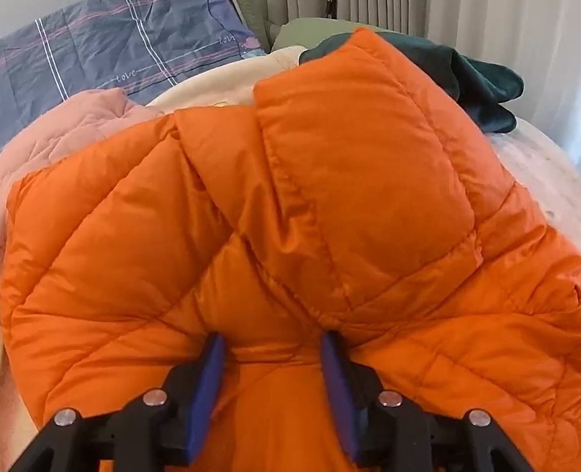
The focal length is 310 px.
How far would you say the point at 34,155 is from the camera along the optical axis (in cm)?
19.3

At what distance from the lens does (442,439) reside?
0.195 feet

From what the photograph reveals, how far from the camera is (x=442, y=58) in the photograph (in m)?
0.26

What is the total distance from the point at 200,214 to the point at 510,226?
127 millimetres

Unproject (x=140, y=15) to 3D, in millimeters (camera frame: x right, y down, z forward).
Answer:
(-472, -748, 733)

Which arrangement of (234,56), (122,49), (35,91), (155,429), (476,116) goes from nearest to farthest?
1. (155,429)
2. (476,116)
3. (35,91)
4. (122,49)
5. (234,56)

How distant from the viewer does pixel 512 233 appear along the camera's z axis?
0.10 m

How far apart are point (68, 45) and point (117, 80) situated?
231 millimetres

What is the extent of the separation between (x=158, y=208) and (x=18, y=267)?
0.268ft

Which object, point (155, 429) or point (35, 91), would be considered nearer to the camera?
point (155, 429)

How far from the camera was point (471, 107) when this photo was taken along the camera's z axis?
311mm

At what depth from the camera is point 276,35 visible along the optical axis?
44.55 inches

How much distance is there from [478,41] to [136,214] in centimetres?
113.5

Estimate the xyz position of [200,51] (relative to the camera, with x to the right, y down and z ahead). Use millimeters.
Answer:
(-281, -614, 851)

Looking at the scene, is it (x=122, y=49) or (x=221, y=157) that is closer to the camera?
(x=221, y=157)

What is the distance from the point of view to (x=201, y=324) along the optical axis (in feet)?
0.37

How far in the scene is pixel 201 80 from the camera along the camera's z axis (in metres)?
0.57

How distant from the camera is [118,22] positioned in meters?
0.69

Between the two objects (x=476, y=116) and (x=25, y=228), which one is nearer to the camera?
(x=25, y=228)

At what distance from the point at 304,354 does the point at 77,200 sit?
11.8 centimetres

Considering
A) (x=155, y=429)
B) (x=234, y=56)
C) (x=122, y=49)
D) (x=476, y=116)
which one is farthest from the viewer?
(x=234, y=56)

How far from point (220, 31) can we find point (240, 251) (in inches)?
42.45

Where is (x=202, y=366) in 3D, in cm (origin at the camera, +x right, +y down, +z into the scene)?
(-2.7, 4.1, 8.7)
